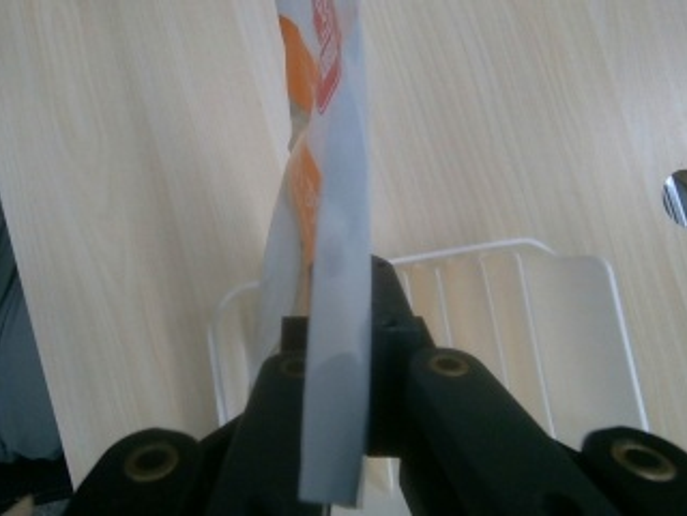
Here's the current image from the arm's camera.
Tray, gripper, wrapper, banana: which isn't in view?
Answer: Banana
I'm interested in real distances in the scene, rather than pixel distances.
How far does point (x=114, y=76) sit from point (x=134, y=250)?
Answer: 5.0 inches.
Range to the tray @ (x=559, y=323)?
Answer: 11.9 inches.
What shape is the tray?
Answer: The tray is roughly rectangular with rounded corners.
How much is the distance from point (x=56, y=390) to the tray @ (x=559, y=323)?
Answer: 12.9 inches.
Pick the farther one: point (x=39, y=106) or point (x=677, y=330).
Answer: Point (x=677, y=330).
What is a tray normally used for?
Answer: A tray is normally used for holding or carrying things.
